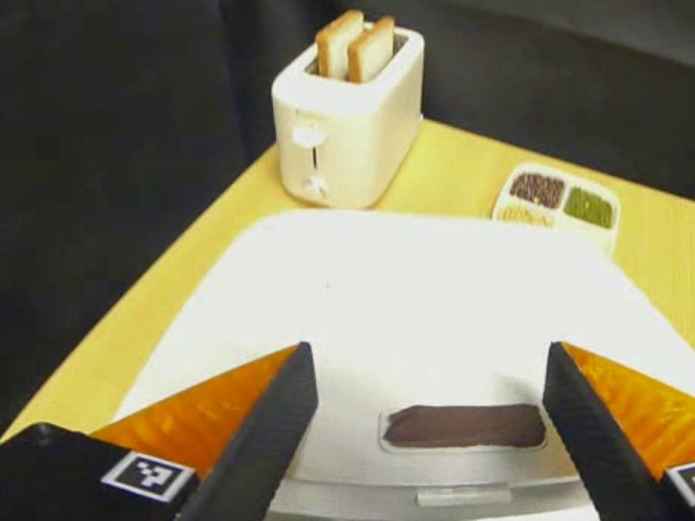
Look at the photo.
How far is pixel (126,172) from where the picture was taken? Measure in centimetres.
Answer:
Looks like 77.6 centimetres.
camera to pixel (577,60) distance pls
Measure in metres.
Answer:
0.549 metres, roughly.
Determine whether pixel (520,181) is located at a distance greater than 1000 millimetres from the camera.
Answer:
nope
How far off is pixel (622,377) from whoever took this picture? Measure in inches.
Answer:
Close to 4.8 inches.
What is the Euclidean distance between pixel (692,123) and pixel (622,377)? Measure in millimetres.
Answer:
Somewhere around 643 millimetres.
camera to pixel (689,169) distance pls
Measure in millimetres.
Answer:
The depth is 604 millimetres.
